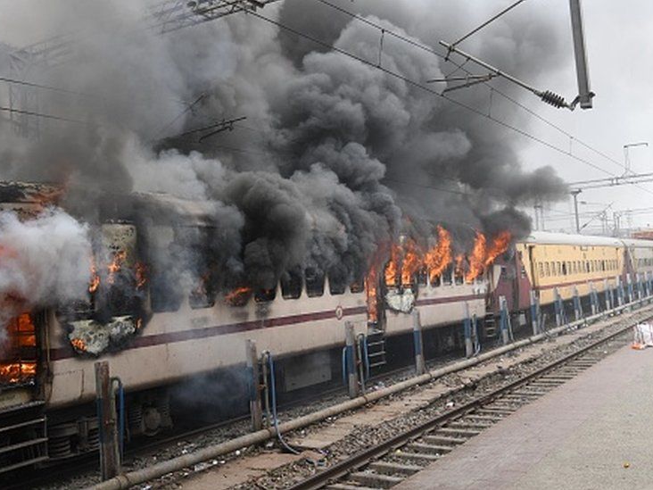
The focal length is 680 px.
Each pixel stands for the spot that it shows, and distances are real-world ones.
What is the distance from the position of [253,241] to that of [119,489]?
4.60 meters

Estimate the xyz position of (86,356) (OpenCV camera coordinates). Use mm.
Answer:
(-2774, 1287, 7693)

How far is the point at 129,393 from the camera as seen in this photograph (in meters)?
8.41

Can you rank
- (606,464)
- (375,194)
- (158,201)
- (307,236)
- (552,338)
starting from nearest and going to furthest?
(606,464) → (158,201) → (307,236) → (375,194) → (552,338)

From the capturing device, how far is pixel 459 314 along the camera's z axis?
56.9ft

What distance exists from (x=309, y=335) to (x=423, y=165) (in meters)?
8.99

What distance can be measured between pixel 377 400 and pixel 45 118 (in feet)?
26.2

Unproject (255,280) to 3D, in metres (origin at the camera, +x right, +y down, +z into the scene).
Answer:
(-1.07, 0.54, 10.19)

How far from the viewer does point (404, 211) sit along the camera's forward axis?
1573cm

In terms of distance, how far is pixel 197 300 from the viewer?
9366 mm

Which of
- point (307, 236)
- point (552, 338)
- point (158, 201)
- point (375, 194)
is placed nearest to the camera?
point (158, 201)

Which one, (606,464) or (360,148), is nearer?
(606,464)

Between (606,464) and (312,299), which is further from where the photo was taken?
(312,299)

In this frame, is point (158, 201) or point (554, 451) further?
point (158, 201)

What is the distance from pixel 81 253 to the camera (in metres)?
7.57

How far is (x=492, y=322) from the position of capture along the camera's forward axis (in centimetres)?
1974

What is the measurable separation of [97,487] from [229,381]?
164 inches

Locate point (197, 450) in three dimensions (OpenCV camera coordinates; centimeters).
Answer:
(-171, 271, 888)

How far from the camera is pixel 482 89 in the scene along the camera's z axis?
2045cm

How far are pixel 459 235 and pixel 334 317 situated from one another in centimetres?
613

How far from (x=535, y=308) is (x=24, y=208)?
16.8m

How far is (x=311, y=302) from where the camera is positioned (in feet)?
38.7

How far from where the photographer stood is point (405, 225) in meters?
14.8
